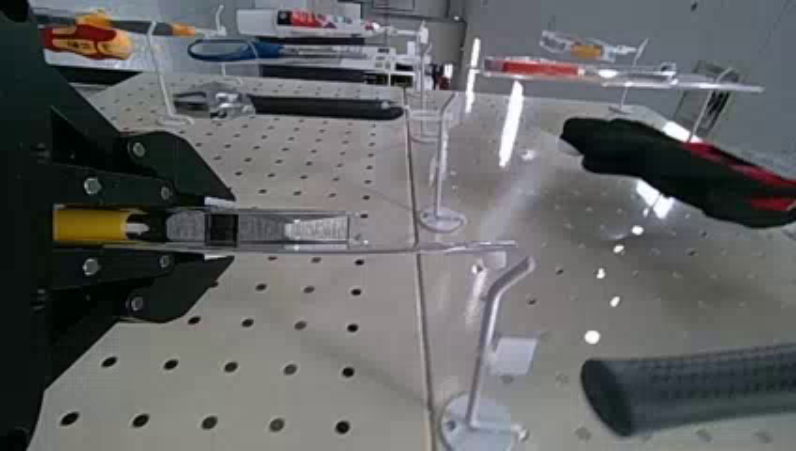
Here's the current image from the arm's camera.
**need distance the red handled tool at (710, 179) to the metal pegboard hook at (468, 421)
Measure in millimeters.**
Estimated: 215 millimetres.

